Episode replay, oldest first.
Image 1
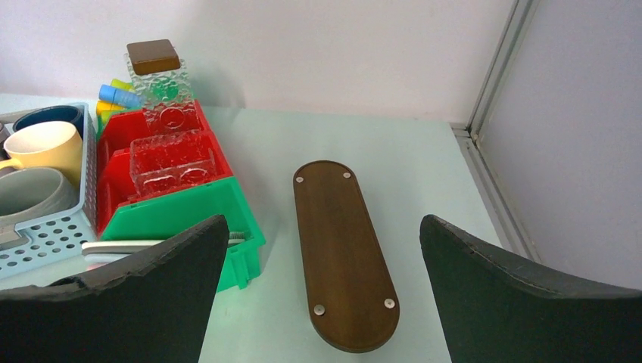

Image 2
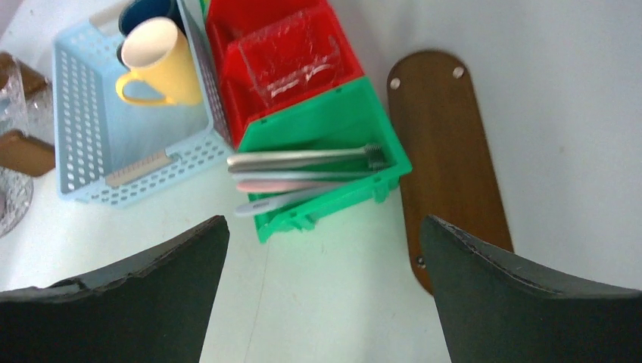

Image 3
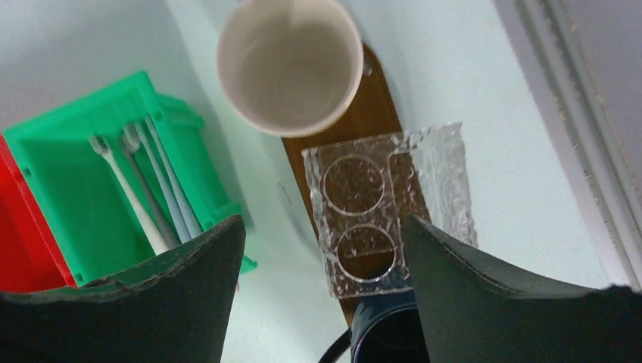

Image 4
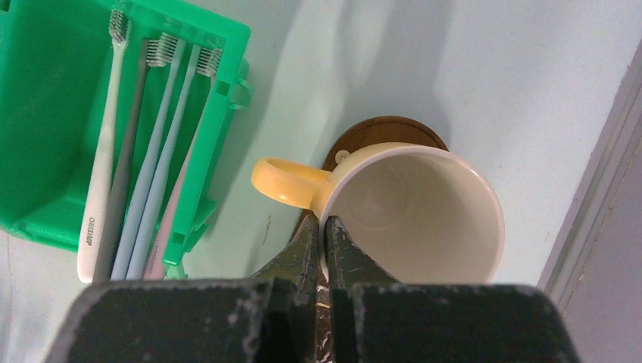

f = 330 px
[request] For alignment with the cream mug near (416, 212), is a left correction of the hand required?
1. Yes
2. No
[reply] 2
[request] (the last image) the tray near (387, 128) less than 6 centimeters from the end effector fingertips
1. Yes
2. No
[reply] 2
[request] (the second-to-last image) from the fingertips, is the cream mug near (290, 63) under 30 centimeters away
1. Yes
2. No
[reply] 1
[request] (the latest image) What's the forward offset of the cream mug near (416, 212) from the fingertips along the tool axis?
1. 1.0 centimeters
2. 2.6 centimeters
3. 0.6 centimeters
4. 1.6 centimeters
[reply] 2
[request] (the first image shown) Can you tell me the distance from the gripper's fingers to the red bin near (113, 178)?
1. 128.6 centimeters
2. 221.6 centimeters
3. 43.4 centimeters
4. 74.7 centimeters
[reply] 3
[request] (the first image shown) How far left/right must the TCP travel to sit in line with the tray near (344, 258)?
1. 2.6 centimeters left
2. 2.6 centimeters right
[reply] 2
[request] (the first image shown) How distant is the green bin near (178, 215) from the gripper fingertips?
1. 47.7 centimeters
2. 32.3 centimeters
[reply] 2
